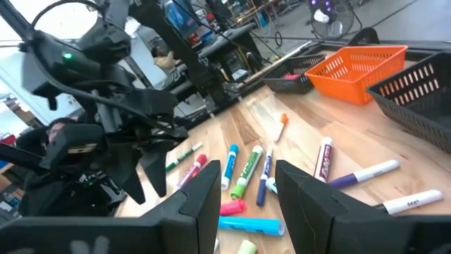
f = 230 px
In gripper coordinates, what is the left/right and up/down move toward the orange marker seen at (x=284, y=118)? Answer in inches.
right: 4.4, then down: 3.8
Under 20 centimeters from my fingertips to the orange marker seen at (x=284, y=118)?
No.
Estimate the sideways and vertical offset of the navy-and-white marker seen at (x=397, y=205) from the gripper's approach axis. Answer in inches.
right: 6.2, then down: 3.8
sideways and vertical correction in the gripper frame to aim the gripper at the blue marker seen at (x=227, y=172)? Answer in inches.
left: 0.3, then down: 6.8
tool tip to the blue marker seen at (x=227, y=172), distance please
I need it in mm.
323
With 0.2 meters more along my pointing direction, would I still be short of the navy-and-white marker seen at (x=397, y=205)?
No.
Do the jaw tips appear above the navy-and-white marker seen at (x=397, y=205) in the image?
Yes.
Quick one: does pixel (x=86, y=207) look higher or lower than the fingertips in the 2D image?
Lower.
